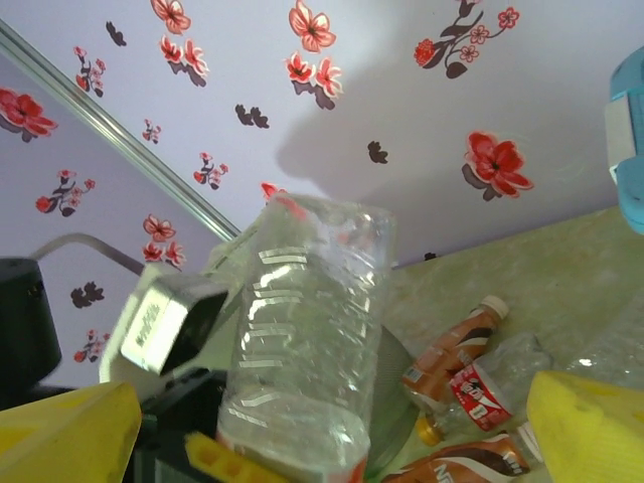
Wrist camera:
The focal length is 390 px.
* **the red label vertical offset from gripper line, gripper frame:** Down by 232 mm.
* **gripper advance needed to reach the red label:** 207 mm.
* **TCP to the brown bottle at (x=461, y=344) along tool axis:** 297 mm.
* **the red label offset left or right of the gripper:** Right by 150 mm.
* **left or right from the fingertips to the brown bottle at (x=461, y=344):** Right.
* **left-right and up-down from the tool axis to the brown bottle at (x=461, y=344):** Right by 158 mm, down by 229 mm.
